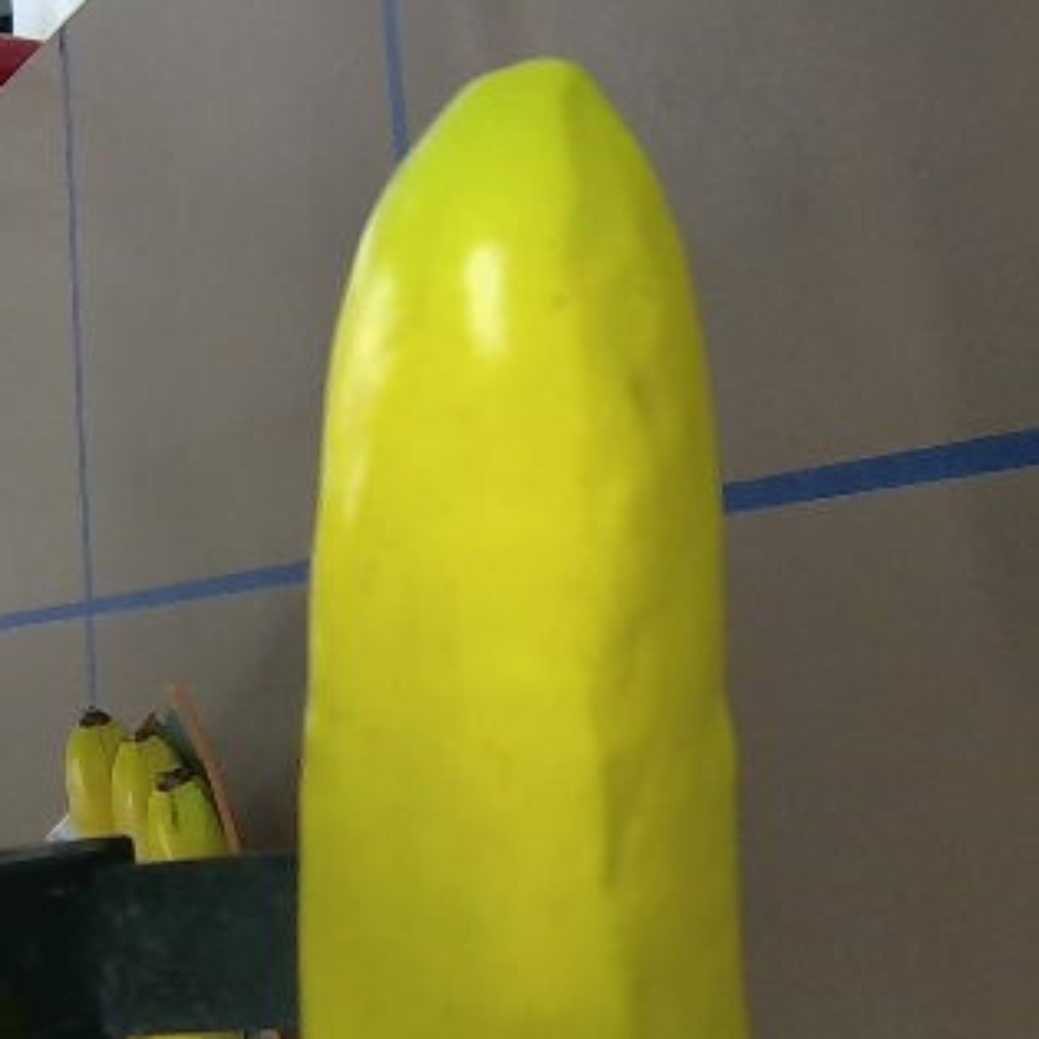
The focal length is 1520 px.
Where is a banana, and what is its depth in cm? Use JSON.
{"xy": [519, 905], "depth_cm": 12.3}
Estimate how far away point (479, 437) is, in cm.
13.1
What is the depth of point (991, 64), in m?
0.43
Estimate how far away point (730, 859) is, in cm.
13.4
